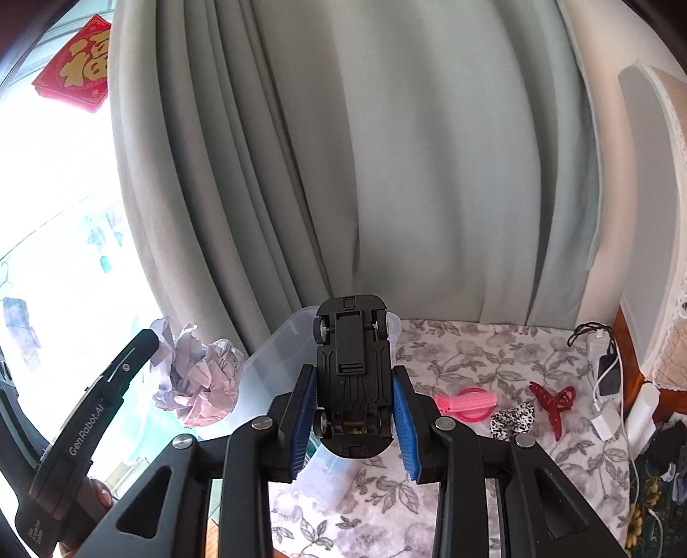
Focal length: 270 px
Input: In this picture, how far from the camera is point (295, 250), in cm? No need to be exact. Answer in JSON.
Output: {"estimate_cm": 60}
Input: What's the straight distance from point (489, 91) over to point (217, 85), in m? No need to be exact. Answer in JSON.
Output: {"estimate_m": 0.45}
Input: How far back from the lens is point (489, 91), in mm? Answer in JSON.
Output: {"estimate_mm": 289}
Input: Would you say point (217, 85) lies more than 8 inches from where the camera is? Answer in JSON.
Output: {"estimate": true}
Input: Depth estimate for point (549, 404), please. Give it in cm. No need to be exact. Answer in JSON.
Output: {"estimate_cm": 31}
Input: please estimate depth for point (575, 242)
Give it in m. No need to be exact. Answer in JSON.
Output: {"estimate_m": 0.35}
